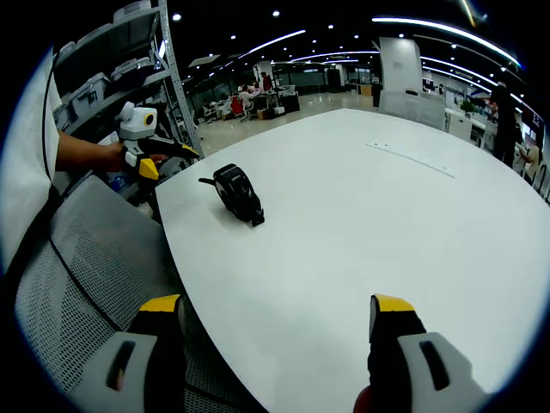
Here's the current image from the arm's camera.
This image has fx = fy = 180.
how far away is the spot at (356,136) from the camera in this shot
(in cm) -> around 54.7 cm
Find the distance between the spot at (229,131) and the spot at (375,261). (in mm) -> around 4374 mm
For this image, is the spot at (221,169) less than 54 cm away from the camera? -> yes
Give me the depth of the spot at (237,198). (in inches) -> around 10.8 in
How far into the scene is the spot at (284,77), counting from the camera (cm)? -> around 496.1 cm
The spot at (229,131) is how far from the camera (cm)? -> around 387.7 cm
